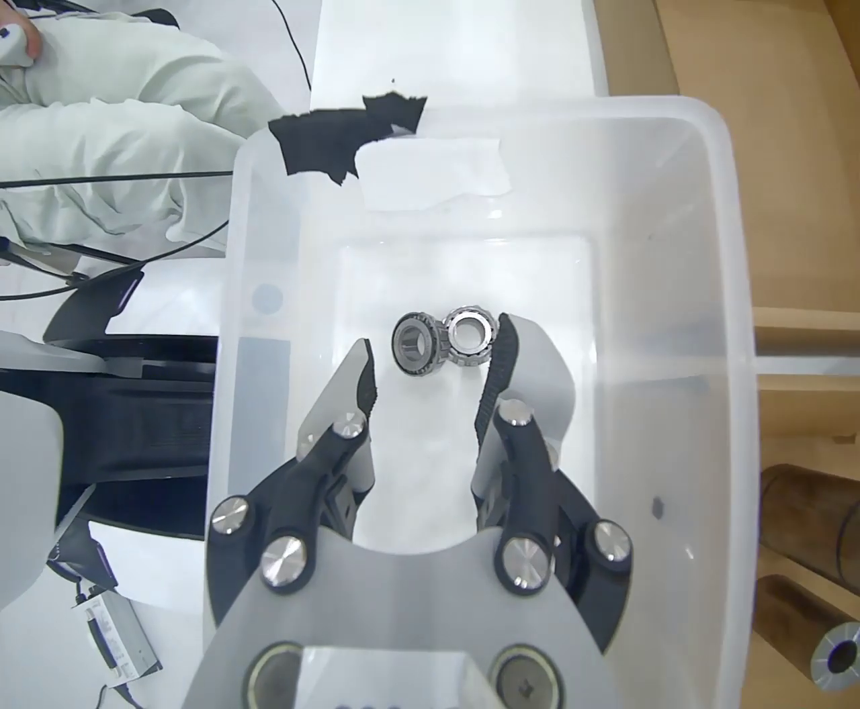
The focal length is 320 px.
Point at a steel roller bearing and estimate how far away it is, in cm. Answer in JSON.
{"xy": [419, 340], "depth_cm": 18.8}
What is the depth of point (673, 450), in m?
0.12
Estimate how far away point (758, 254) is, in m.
0.18
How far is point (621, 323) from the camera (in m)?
0.17
